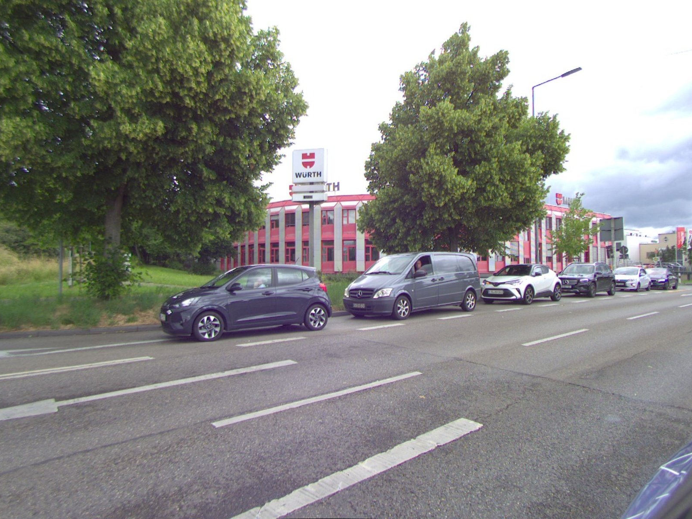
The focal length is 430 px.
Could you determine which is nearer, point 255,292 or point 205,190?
point 255,292

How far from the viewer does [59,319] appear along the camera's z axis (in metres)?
10.0

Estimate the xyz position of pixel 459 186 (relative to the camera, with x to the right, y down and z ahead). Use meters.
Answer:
(4.10, -2.54, 15.73)

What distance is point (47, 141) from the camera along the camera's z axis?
9.63 meters

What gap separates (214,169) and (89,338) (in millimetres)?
5548

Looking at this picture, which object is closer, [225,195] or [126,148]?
[126,148]

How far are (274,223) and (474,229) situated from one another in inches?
1060

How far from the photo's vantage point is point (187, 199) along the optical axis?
11.1 meters

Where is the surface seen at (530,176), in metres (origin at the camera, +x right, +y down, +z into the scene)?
(7.23, -3.15, 17.15)

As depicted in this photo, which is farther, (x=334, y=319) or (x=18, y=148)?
(x=334, y=319)

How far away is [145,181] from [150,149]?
3.74 ft

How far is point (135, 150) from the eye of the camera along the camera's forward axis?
350 inches

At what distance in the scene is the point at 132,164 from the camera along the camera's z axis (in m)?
10.1

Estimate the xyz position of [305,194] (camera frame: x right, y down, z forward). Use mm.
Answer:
(-2512, -3941, 26929)

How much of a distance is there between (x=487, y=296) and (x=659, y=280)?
64.6 feet

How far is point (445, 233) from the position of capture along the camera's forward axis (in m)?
21.7

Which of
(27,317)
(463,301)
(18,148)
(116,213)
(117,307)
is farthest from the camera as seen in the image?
(116,213)

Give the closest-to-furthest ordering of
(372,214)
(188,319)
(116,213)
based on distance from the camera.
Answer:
1. (188,319)
2. (116,213)
3. (372,214)

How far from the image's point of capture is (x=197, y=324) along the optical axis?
8.05 metres

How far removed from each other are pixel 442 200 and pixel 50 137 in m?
12.3

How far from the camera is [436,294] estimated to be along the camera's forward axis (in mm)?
12458

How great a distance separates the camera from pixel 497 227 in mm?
21174

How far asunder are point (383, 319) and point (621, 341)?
5196 mm
